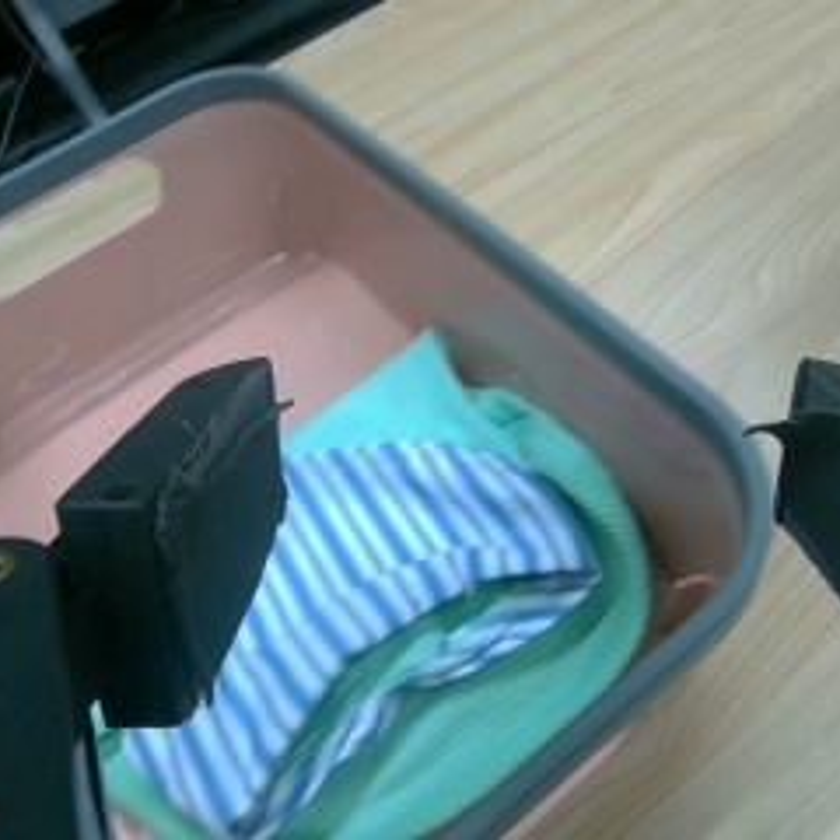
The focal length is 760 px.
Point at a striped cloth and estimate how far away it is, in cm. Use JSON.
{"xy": [421, 519], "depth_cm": 23.8}
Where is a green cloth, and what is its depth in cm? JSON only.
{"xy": [474, 726], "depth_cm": 21.7}
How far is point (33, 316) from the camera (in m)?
0.297
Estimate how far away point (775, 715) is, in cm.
21.7
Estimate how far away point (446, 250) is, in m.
0.237
